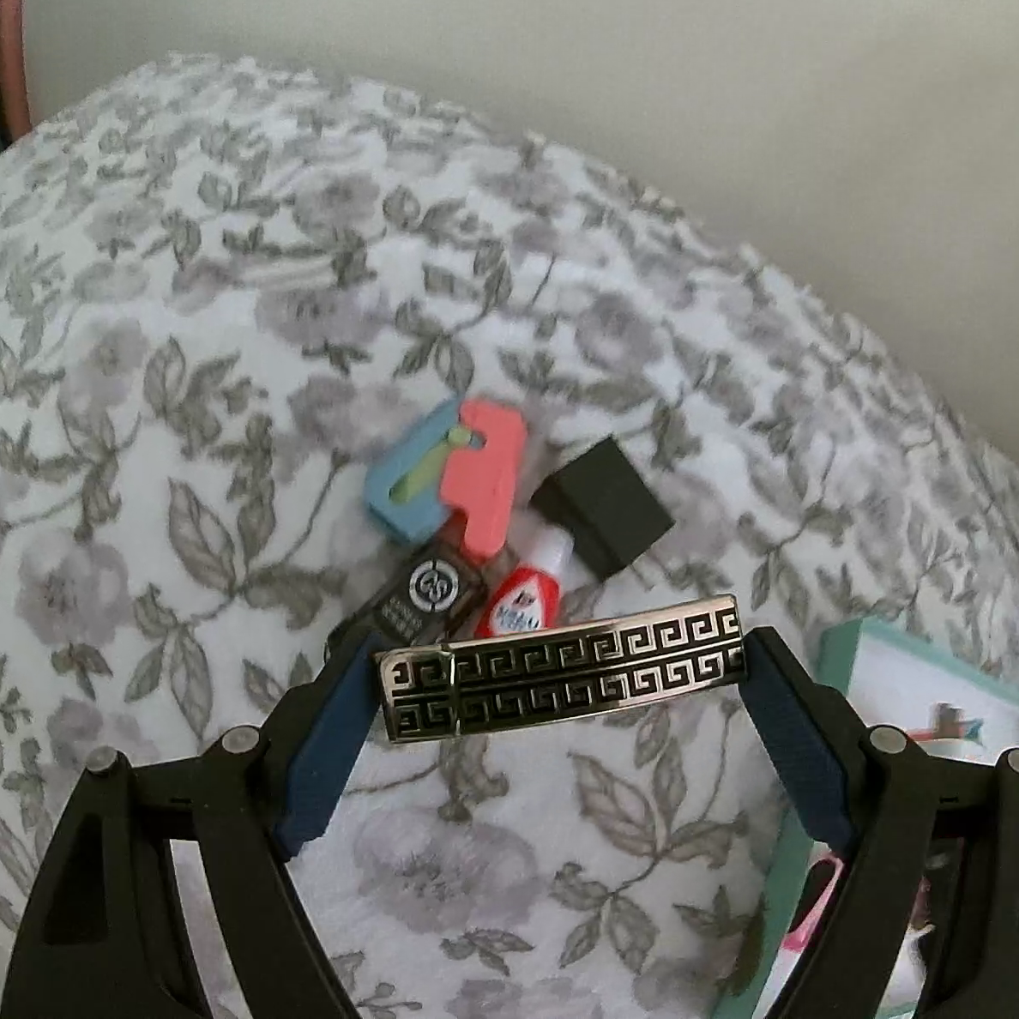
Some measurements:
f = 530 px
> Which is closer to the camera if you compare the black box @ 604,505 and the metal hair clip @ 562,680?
the metal hair clip
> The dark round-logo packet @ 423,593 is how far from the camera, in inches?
7.1 in
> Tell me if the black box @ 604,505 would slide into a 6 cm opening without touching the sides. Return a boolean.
true
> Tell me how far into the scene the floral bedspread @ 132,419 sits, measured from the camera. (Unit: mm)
190 mm
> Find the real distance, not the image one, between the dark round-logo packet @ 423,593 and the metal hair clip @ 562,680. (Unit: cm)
9.0 cm
